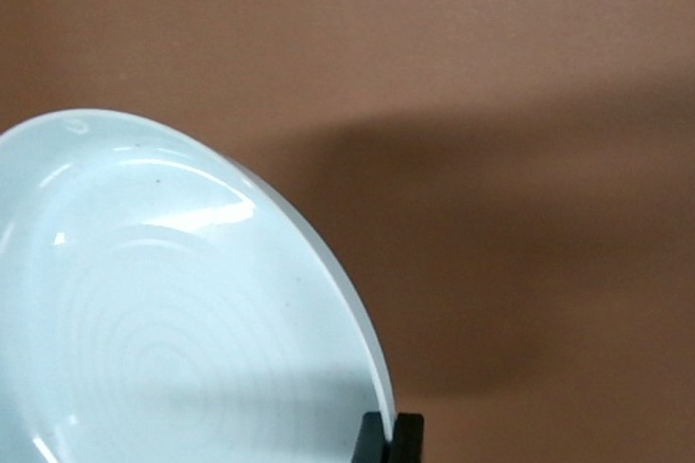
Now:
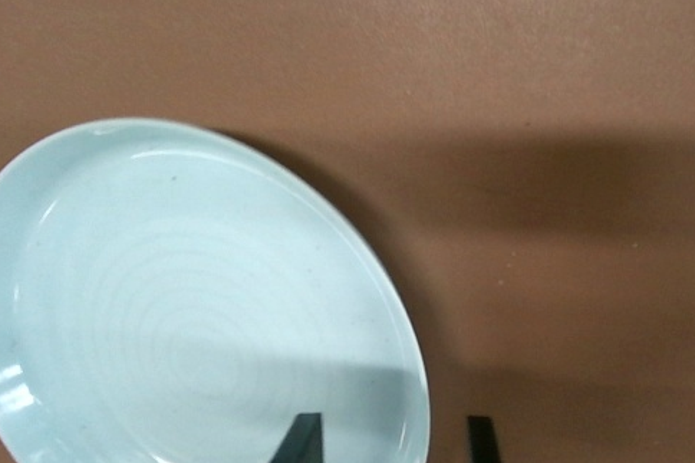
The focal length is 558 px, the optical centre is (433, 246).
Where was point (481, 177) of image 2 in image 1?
[663, 245]
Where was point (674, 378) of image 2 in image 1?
out of view
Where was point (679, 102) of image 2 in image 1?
out of view
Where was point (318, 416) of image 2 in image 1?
on the gripper
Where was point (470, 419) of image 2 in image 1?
on the gripper
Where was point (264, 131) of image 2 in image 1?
[540, 239]
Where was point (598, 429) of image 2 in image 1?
out of view
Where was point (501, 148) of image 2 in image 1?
[672, 229]
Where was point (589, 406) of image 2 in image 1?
out of view
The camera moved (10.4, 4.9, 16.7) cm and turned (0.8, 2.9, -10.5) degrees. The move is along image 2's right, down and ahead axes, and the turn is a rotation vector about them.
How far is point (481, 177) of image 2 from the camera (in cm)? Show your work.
Same point in image 1: (663, 245)
Lens distortion: small
Without the rotation = (663, 245) rotated by (-0.8, -2.9, 10.5) degrees = (627, 291)
Shift in x = 627 - 481 = 146 px
Pixels from centre = 627 - 433 = 194 px
Depth = (focal length * move right - pixels from centre * move ahead) / shift = (558 * 10.4 - 194 * 16.7) / 146 = (5803.2 - 3239.8) / 146 = 2563.4 / 146 = 17.6 cm
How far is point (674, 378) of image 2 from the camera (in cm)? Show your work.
Same point in image 1: out of view, so can't triangulate
Depth by eye ≈ 18.0 cm
